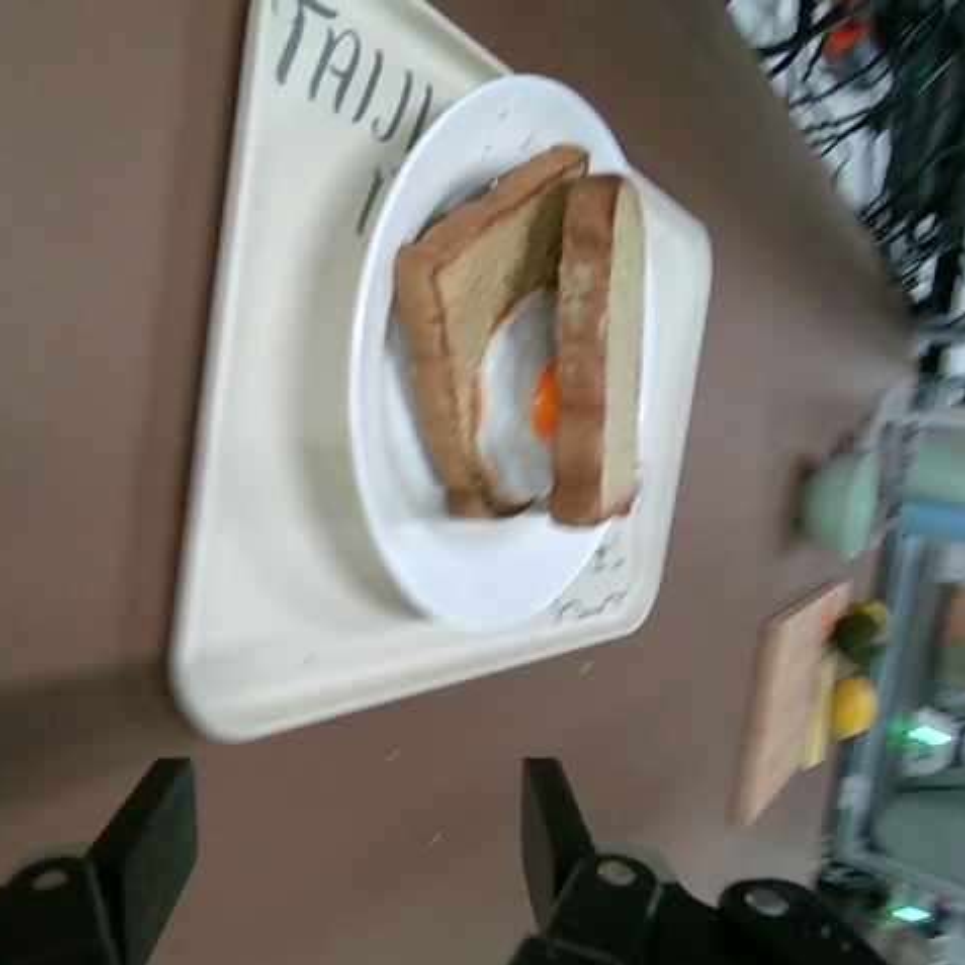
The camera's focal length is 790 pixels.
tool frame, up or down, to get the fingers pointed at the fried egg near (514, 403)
Move the gripper up.
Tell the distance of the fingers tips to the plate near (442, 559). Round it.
Around 19 cm to the plate near (442, 559).
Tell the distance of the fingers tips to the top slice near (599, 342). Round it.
Around 19 cm to the top slice near (599, 342).
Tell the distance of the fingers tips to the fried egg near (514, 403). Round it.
Around 20 cm to the fried egg near (514, 403).
